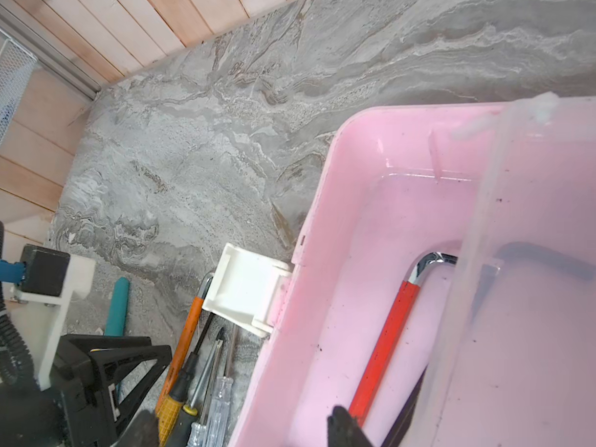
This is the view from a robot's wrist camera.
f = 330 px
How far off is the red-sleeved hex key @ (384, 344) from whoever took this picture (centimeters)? 23.6 centimeters
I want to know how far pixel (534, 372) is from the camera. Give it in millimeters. 211 millimeters
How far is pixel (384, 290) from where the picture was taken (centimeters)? 25.7 centimeters
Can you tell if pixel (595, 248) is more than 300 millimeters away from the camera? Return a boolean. false
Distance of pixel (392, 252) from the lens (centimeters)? 26.4 centimeters
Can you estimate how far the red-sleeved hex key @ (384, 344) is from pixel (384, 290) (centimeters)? 3.8 centimeters
